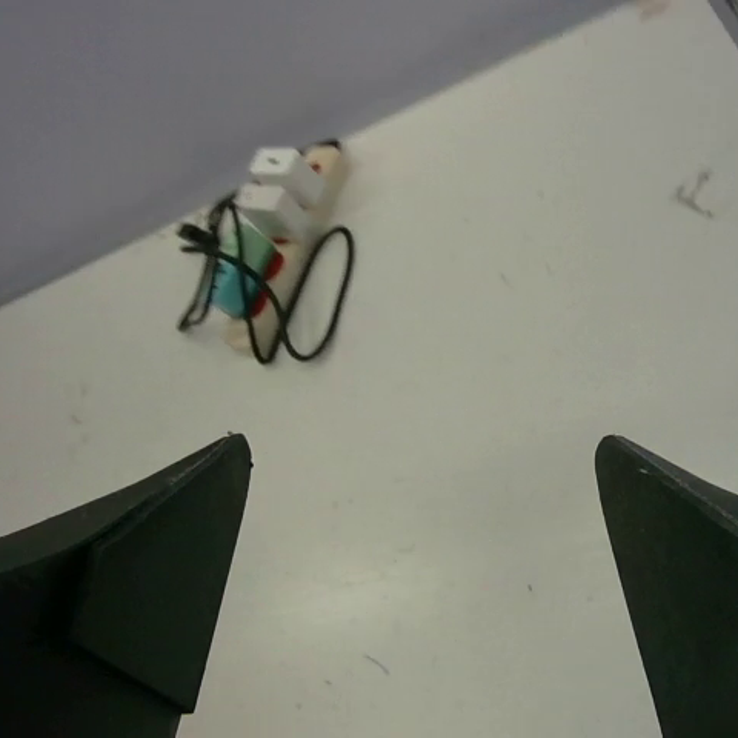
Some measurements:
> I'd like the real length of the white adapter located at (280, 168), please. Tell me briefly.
Best guess, 7.5 cm.
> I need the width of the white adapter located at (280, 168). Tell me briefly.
roughly 3.7 cm
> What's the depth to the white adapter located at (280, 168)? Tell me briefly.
59.5 cm or so.
